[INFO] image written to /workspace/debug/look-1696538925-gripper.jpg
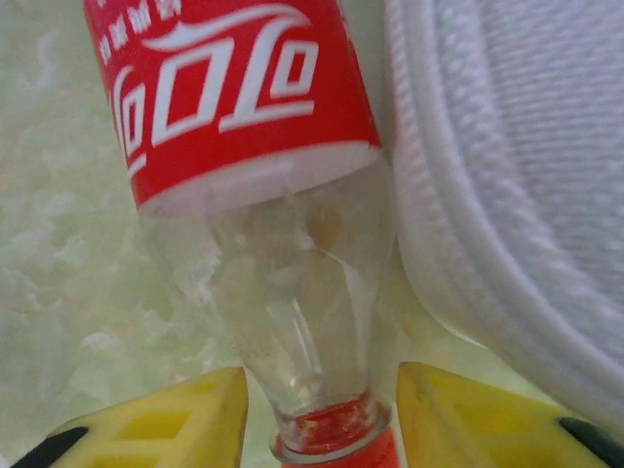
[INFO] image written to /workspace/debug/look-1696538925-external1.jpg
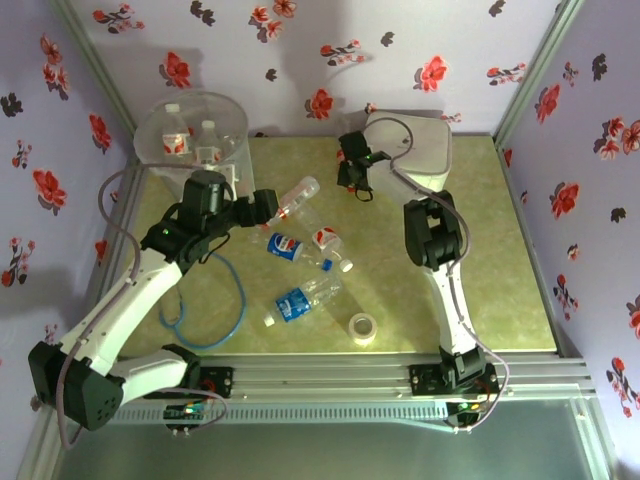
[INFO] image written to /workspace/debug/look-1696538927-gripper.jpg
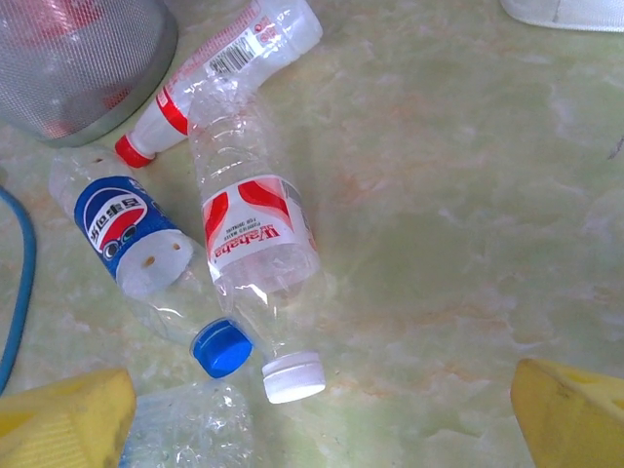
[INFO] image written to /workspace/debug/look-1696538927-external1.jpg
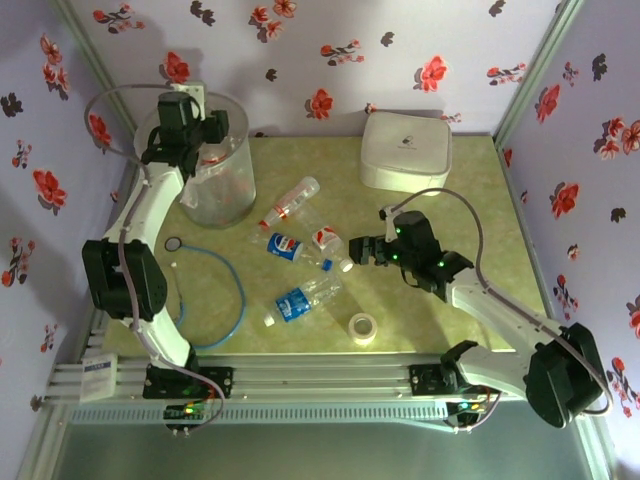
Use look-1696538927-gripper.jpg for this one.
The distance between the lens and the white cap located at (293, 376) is 189 millimetres.
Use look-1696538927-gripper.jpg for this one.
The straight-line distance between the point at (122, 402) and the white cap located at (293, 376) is 110 millimetres.
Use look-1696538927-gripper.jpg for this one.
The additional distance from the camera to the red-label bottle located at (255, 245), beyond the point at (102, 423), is 123 millimetres.
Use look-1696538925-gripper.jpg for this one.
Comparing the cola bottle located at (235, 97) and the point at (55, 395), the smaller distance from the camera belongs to the cola bottle located at (235, 97).
